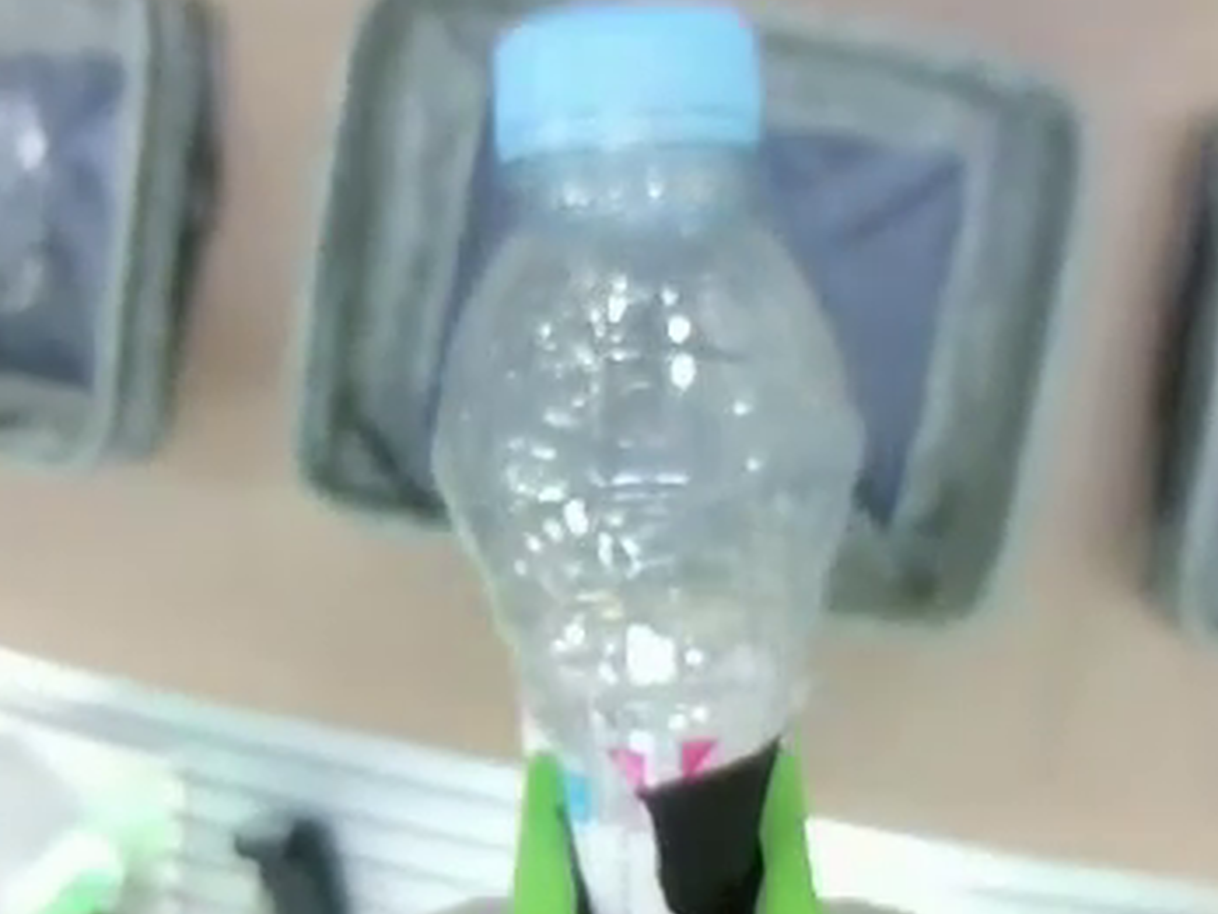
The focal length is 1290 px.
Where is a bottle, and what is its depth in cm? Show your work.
Position in the image: (652, 432)
Opposite edges: (485, 575), (856, 473)
Span in the image = √((856 − 485)² + (575 − 473)²) = 385 px
True span ≈ 4.1 cm
Depth = focal length × true span ÷ span in the image = 1290 × 4.1 ÷ 385 = 13.7 cm
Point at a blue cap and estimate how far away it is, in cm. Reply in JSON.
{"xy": [596, 75], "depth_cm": 13.3}
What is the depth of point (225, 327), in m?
0.58
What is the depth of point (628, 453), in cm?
13.0
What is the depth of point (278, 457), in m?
0.58
